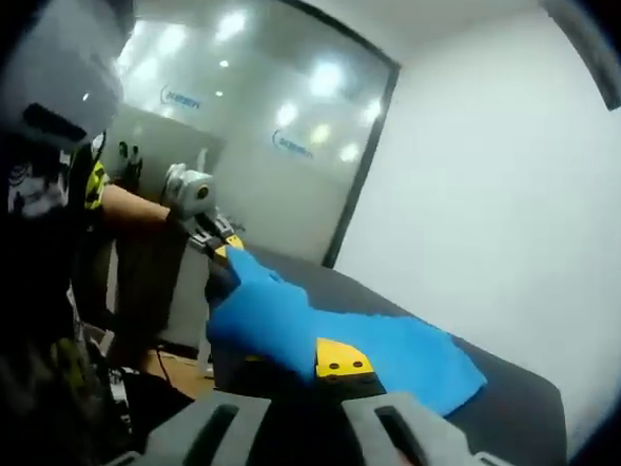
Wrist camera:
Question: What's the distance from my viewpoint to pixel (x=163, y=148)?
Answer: 843 millimetres.

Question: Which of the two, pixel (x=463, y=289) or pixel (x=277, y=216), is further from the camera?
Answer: Pixel (x=277, y=216).

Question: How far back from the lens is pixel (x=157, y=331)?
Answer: 994 millimetres.

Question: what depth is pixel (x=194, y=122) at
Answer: 879 millimetres.

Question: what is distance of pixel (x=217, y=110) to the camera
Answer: 912 millimetres.

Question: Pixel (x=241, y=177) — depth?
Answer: 1038 millimetres.

